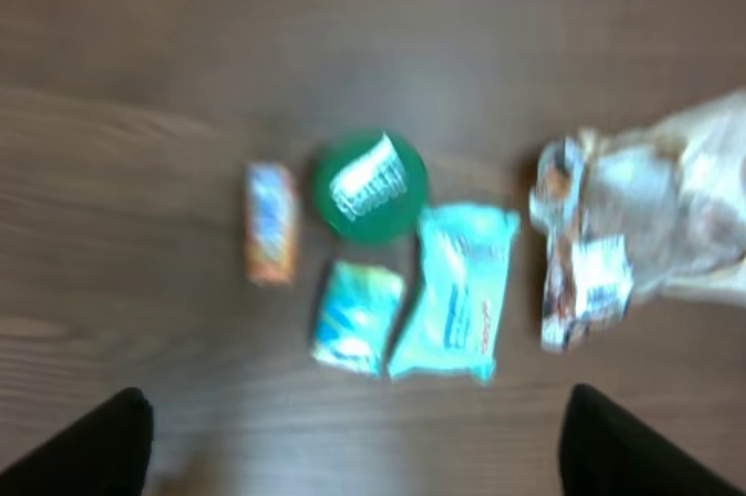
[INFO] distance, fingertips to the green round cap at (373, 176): 19.5 cm
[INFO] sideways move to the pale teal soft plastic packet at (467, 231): Right: 9.0 cm
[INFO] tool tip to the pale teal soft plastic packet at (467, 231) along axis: 25.2 cm
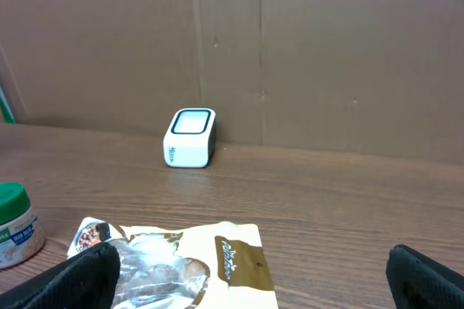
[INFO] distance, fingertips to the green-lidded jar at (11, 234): 36.5 cm
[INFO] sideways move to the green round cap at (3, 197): Left: 29.0 cm
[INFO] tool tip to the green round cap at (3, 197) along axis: 19.7 cm
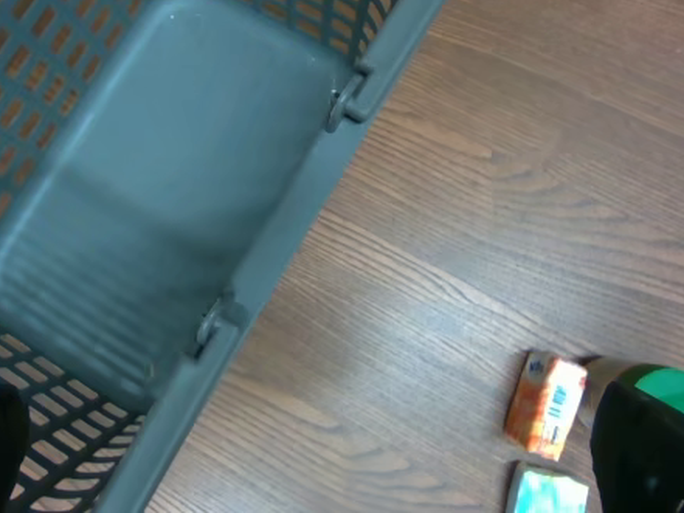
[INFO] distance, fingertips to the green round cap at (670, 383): 37.3 cm
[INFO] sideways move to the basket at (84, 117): Left: 19.5 cm
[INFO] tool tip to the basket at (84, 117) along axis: 39.3 cm
